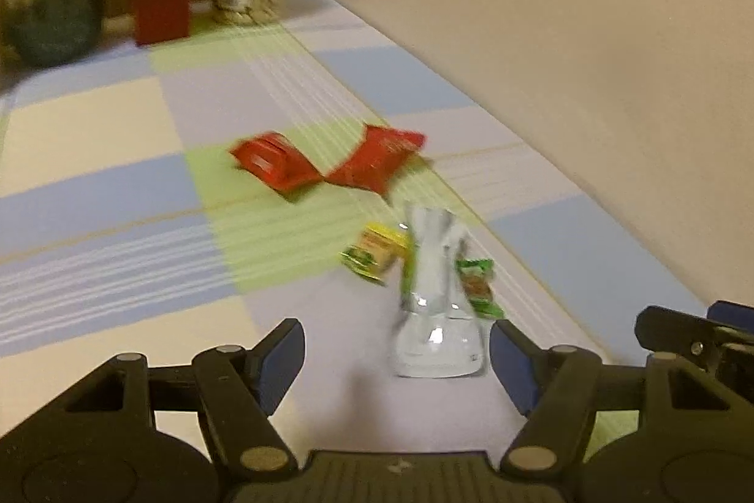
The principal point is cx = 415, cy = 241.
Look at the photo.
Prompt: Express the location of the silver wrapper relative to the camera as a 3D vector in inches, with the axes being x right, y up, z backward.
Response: [0.8, -2.0, -9.4]

